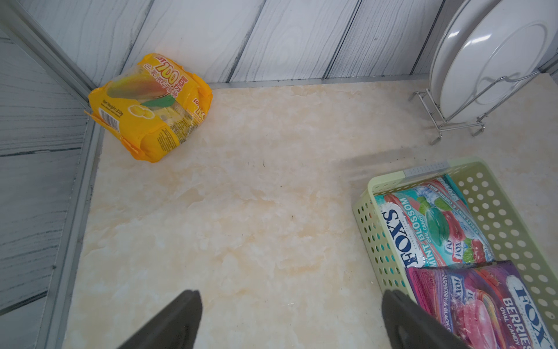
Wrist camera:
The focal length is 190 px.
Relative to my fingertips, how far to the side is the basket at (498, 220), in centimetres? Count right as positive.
32.4
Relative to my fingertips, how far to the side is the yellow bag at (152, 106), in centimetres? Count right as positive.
-22.3
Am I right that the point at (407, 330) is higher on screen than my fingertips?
no
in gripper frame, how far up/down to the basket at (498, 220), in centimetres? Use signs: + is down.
8.9
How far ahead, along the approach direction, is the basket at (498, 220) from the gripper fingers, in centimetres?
17.9
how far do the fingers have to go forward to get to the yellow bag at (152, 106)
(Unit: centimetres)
28.3
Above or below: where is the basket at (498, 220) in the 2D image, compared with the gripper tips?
above
